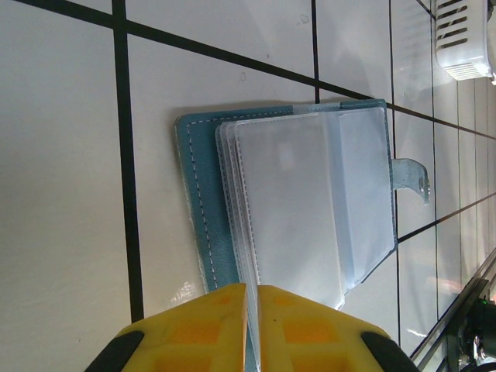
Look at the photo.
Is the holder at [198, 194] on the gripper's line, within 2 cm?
No
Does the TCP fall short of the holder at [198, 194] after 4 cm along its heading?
No
